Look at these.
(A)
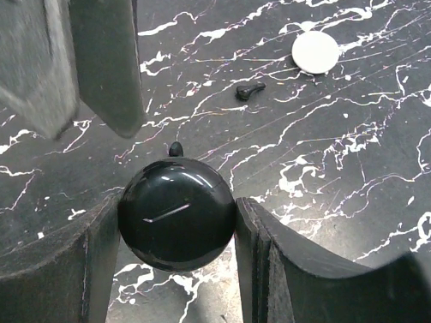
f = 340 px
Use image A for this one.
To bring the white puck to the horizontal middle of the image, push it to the left.
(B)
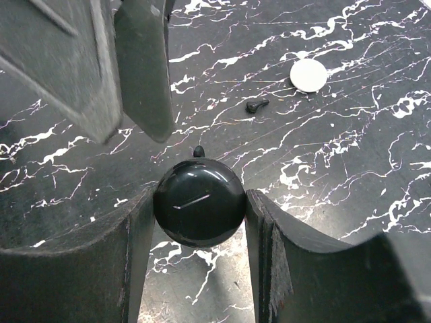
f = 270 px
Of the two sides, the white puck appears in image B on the right.
